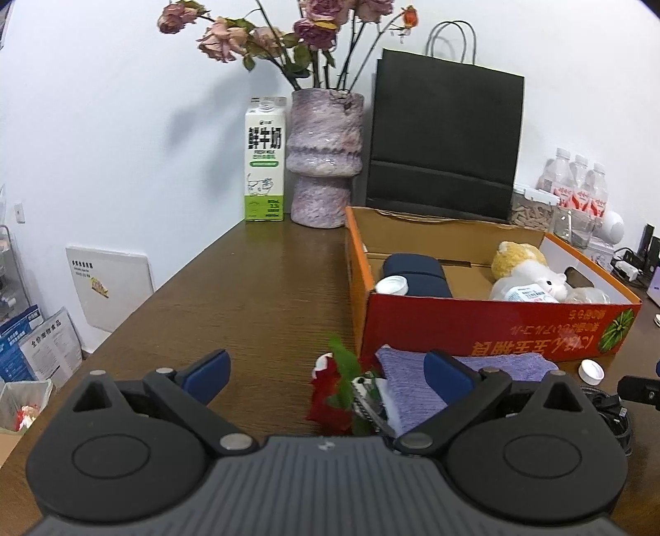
(1) what's the real distance the brown wooden desk at (248, 305) to the white-capped container at (392, 285)
Report lengths in centimetres. Reply in plain English.
Solution: The distance from the brown wooden desk at (248, 305) to the white-capped container at (392, 285) is 14.7 cm.
(2) Find the real distance, not the image one, between the dark blue case at (415, 274) and point (178, 71). Report lengths in centimetres. Reply in plain English.
Solution: The actual distance between the dark blue case at (415, 274) and point (178, 71) is close to 68.8 cm.
(3) What's the z-distance of point (572, 127) from the camera? Report lengths in centimetres. Reply in plain English.
Solution: The distance between the camera and point (572, 127) comes out to 46.4 cm.
(4) Looking at this photo, what's the depth of the dark blue case at (415, 274)? Report lengths in centimetres. Reply in plain English.
Solution: The estimated depth of the dark blue case at (415, 274) from the camera is 32.4 cm.
(5) From the camera's point of view, how much farther is point (178, 71) than the white-capped container at (392, 285)? Report lengths in centimetres. Reply in plain English.
Solution: With the white-capped container at (392, 285) set to zero depth, point (178, 71) sits at 25.5 cm.
(6) What distance is the brown wooden desk at (248, 305) from the camera at? Report lengths in centimetres. Reply in plain English.
Solution: Looking through the camera, the brown wooden desk at (248, 305) is about 31.0 cm away.
(7) Any idea how far point (378, 211) is from point (302, 301)? Report lengths in centimetres. Reply in plain English.
Solution: The straight-line distance between point (378, 211) and point (302, 301) is 16.8 cm.
(8) So how far away from us is point (112, 142) in this picture? Report lengths in centimetres. Reply in plain English.
Solution: The distance from the camera to point (112, 142) is 63.4 cm.
